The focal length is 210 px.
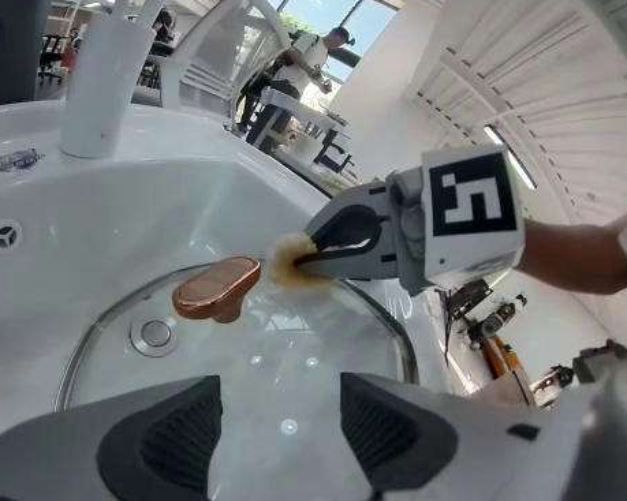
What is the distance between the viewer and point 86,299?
0.438ft

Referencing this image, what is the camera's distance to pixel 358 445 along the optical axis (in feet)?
0.221

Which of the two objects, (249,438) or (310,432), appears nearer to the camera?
(249,438)

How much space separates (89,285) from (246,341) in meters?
0.206

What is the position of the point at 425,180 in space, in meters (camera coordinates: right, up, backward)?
(0.083, 0.051, -0.143)

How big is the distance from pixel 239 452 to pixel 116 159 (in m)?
0.320

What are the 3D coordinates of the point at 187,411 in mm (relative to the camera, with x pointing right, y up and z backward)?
(-42, -56, -49)

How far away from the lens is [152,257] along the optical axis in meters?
0.223

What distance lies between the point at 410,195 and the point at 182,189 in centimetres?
25.1

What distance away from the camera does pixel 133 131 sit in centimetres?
15.7

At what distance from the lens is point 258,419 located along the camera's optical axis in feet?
0.615

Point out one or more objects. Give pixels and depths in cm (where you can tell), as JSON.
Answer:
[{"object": "sponge", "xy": [286, 261], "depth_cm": 20.0}, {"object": "white faucet", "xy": [105, 86]}]

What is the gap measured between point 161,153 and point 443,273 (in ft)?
0.915

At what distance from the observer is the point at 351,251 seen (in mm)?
192

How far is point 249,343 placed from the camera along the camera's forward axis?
0.252 meters

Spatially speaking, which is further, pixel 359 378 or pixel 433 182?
pixel 433 182

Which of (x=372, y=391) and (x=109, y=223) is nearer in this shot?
(x=372, y=391)

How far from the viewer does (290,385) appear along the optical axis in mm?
240
